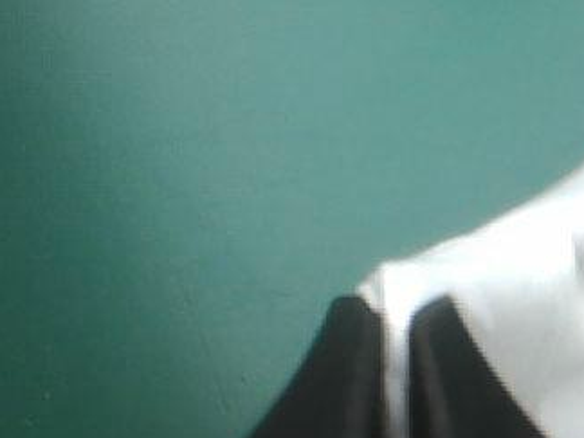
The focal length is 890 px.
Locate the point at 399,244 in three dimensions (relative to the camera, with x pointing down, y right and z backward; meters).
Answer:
(0.013, 0.056, -0.463)

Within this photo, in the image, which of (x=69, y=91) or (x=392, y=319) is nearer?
(x=392, y=319)

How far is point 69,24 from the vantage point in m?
0.519

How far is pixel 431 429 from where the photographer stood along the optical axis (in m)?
0.087

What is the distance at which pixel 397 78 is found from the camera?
500mm

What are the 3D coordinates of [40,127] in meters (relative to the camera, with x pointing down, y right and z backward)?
(-0.050, -0.133, -0.495)

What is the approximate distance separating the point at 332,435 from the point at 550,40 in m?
0.466

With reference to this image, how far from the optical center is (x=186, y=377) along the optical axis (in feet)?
1.465

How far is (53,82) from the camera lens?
50.5cm

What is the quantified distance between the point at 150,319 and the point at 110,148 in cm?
9.7

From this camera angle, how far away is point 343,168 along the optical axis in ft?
1.571

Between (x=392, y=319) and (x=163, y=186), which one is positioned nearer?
(x=392, y=319)

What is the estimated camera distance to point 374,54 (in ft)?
1.665

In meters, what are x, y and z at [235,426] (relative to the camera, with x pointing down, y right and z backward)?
(0.096, -0.025, -0.439)

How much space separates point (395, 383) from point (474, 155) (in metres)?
0.386

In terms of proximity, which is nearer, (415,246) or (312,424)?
(312,424)

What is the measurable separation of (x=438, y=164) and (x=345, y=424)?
40.4 cm

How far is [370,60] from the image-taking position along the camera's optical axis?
0.506 m

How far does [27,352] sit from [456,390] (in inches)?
15.36

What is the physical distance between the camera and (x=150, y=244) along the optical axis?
0.470 metres

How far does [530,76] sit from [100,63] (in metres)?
0.245
